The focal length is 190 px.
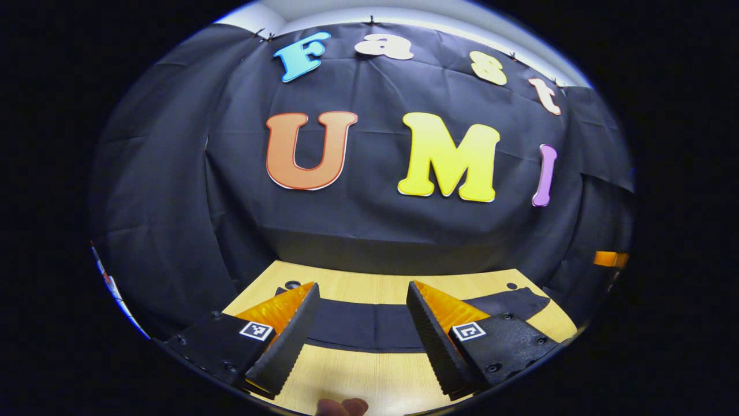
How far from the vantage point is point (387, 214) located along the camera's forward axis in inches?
21.72

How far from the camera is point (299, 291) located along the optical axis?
0.124 m

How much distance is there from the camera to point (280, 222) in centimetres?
57.6

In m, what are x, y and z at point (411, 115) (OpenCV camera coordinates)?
(0.132, -0.331, 0.474)

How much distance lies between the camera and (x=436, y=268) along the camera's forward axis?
624 millimetres

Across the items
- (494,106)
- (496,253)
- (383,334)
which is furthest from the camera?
(496,253)

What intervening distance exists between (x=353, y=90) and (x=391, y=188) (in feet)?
1.261

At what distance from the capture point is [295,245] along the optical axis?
0.614 metres

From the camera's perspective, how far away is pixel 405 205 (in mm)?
540

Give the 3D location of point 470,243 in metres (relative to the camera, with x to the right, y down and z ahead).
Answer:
(0.356, 0.122, 0.563)

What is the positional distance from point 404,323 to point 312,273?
0.387m

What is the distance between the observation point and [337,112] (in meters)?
0.492

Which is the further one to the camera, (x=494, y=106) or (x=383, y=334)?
(x=494, y=106)

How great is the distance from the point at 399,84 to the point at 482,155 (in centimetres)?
37.0

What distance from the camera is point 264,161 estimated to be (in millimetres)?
542

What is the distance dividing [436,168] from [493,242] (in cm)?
37.8

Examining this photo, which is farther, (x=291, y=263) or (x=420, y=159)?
(x=291, y=263)

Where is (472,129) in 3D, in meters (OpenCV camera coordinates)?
(0.332, -0.300, 0.463)

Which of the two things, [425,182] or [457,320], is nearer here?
[457,320]

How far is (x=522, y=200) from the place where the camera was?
0.502 metres

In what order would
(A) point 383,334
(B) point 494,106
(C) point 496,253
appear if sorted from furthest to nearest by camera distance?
(C) point 496,253 > (B) point 494,106 > (A) point 383,334

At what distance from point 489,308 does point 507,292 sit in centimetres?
14.8

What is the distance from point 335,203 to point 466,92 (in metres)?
0.617
